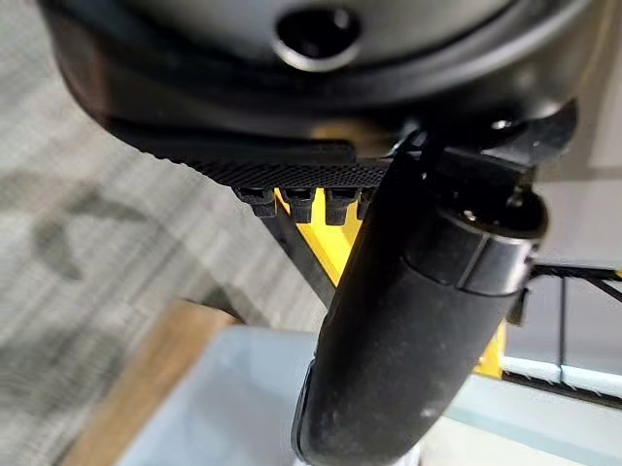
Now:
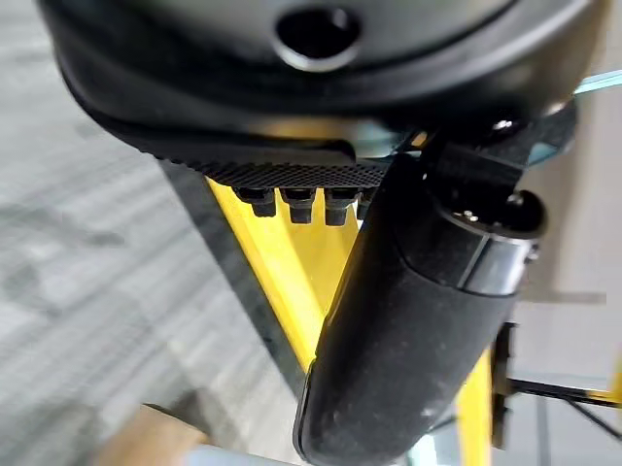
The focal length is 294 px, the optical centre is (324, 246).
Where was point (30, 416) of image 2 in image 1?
[68, 310]
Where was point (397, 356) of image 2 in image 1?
on the gripper
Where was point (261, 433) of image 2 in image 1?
[288, 322]
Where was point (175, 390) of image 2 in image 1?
[202, 286]
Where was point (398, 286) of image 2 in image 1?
on the gripper
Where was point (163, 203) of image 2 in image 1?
hidden
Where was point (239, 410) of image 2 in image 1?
[266, 304]
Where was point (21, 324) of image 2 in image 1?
[34, 227]
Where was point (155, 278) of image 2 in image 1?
[157, 179]
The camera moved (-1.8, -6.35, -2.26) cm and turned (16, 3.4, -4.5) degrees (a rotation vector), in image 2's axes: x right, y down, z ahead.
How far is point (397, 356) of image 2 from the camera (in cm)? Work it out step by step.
Match in image 1: it moves with the camera, so can't triangulate
Depth ≈ 7.6 cm
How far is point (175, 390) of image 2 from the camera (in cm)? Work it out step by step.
Match in image 1: (202, 286)
Lens distortion: small
Without the rotation = (202, 286) rotated by (-16, -3.4, 4.5) degrees = (164, 366)
Parallax in y = 366 - 390 = -24 px
Pixels from centre = 366 - 246 = 120 px
Depth = (focal length · move down - pixels from centre · move ahead) / parallax = (294 · (-6.35) - 120 · (-2.26)) / (-24) = (-1866.9 - (-271.2)) / (-24) = -1595.7 / (-24) = 66.5 cm
